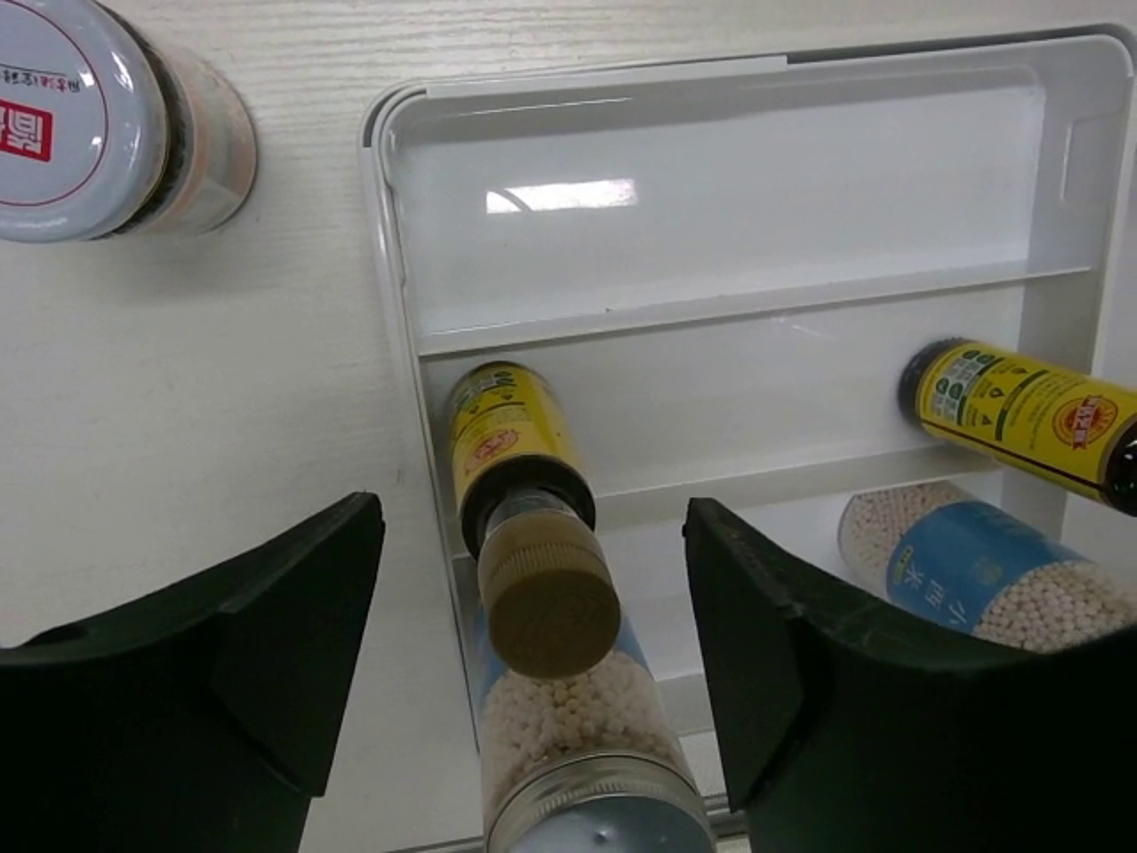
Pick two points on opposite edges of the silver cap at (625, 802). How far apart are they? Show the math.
True size ≈ 4.8 cm
Endpoints: (508, 802), (700, 802)
Size in the image = 700 − 508 = 192 px
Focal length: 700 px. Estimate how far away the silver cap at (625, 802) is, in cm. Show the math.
Distance from the camera = focal length × true size ÷ size in the image = 700 × 4.8 ÷ 192 = 17.5 cm
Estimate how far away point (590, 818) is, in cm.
16.4
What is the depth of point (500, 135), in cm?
25.2
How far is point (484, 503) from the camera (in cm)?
18.2
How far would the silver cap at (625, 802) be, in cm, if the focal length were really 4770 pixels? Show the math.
Distance from the camera = focal length × true size ÷ size in the image = 4770 × 4.8 ÷ 192 = 119.2 cm
